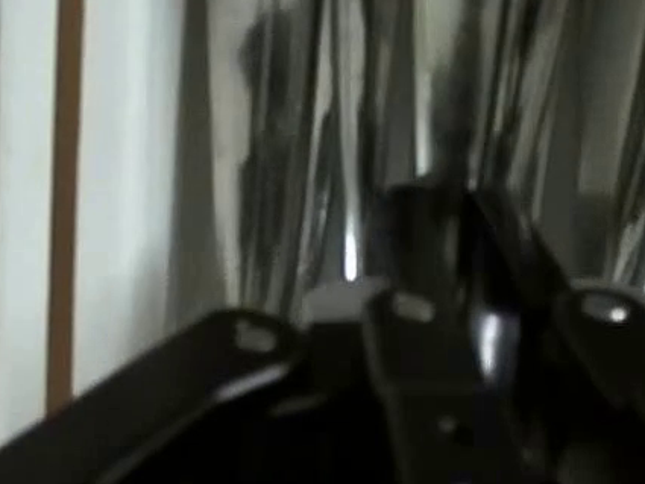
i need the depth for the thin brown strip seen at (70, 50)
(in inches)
6.8 inches
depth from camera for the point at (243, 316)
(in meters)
0.125 meters
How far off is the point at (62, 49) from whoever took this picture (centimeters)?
17.2 centimeters
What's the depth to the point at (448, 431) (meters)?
0.102 meters
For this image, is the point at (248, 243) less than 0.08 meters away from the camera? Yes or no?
No
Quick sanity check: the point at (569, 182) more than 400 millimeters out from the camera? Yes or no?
No
